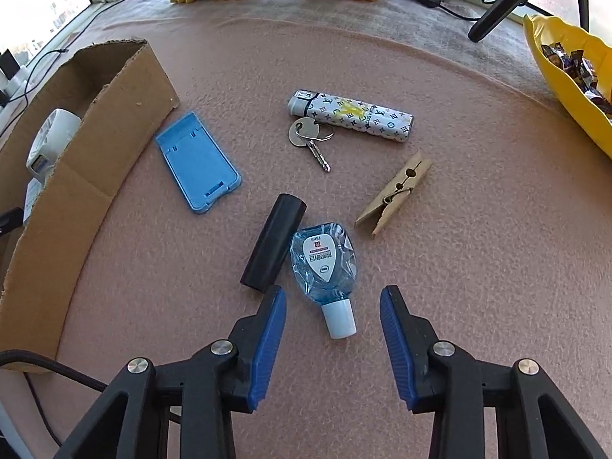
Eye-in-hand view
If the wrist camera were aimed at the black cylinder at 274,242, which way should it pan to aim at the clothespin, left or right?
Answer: right
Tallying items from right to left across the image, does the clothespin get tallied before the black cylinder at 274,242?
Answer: yes
